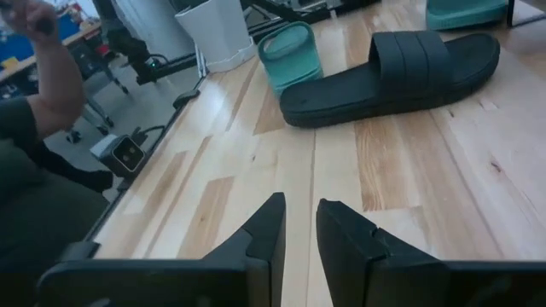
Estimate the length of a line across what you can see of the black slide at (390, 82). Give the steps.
Actual span ≈ 9.0 cm
Edges: (382, 32), (396, 112)
Span in pixels = √((396 - 382)² + (112 - 32)²) = 81 px
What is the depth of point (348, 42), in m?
0.493
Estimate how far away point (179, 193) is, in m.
0.342
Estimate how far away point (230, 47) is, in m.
0.594
